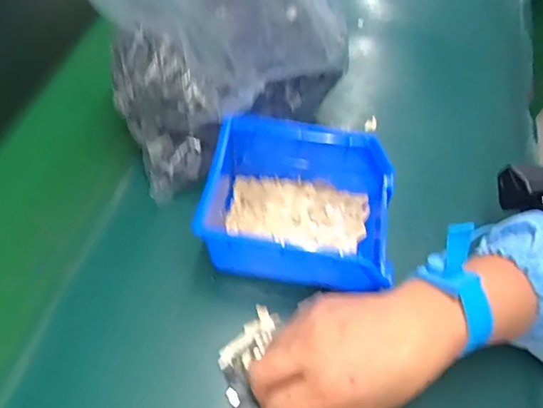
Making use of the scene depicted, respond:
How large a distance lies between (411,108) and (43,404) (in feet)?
1.373

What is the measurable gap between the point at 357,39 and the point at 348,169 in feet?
0.748

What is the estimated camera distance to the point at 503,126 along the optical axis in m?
0.474

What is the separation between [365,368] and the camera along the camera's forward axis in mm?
267

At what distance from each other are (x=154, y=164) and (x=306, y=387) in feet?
0.726

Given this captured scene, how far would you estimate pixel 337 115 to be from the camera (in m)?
0.475

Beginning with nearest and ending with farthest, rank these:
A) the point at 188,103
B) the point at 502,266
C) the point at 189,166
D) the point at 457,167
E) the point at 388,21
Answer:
the point at 502,266
the point at 188,103
the point at 189,166
the point at 457,167
the point at 388,21

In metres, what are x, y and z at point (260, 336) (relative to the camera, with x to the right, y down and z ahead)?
(-0.008, 0.094, 0.340)

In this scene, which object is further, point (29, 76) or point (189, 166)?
point (29, 76)

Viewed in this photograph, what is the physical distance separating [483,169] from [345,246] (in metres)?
0.172

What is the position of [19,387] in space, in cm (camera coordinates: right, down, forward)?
(-18.6, 13.6, 35.3)

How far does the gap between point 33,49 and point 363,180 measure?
464 mm

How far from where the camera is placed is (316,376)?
26.7cm

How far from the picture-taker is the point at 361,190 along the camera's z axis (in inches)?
15.86

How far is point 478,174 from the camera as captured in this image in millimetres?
451

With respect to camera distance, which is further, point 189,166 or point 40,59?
point 40,59

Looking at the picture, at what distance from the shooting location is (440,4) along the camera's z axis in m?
0.645

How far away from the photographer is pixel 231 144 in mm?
382

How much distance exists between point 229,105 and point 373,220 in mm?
147

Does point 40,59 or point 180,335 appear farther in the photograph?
point 40,59

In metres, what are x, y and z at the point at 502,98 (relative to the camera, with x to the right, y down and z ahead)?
(0.237, -0.108, 0.489)

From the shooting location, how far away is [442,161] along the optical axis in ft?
1.515

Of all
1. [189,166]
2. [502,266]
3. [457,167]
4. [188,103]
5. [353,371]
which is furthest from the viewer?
[457,167]
